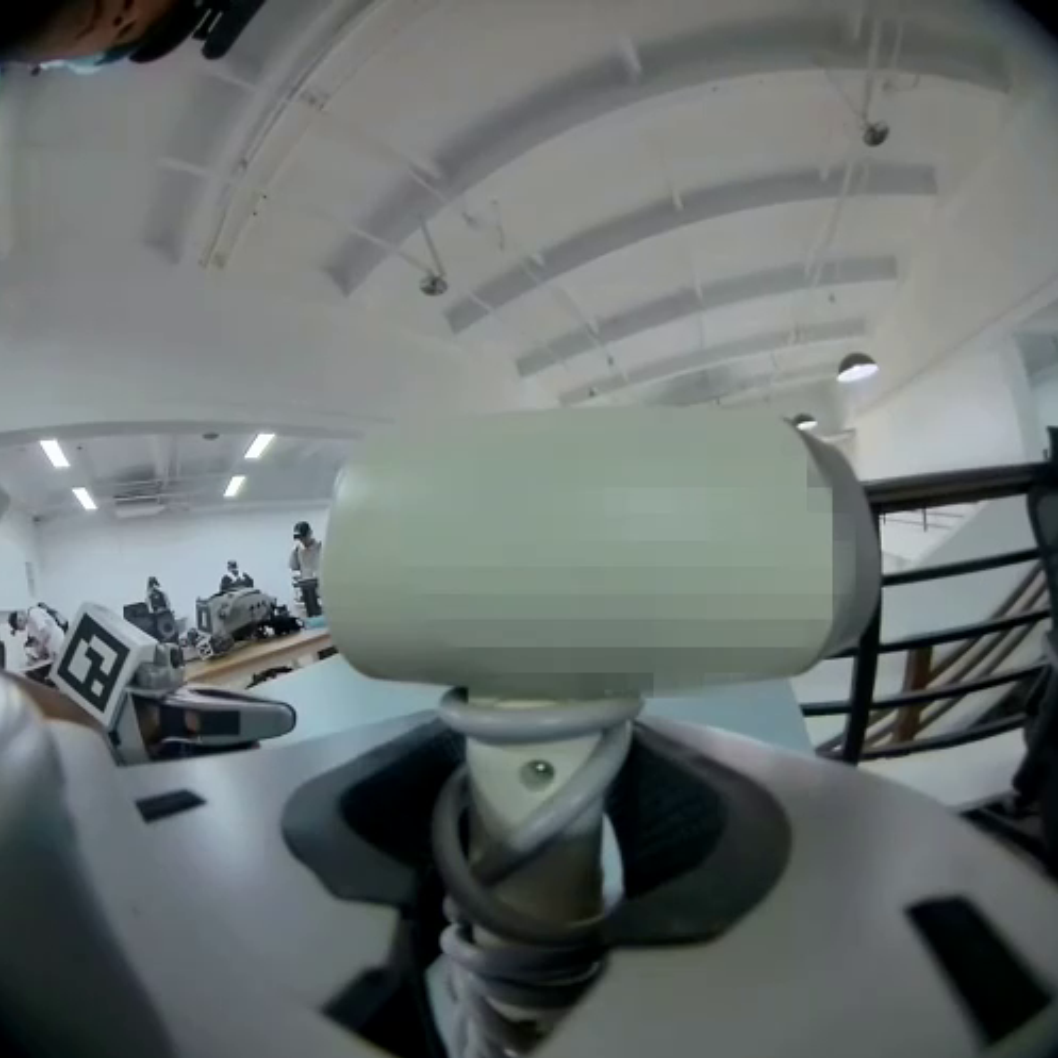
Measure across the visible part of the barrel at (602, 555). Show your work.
Real size ≈ 6.4 cm
Endpoints: (602, 409), (602, 697)
Size in the image = 697 − 409 = 288 px
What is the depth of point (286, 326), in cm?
197.2
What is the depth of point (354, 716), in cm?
54.8
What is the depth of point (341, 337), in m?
2.441
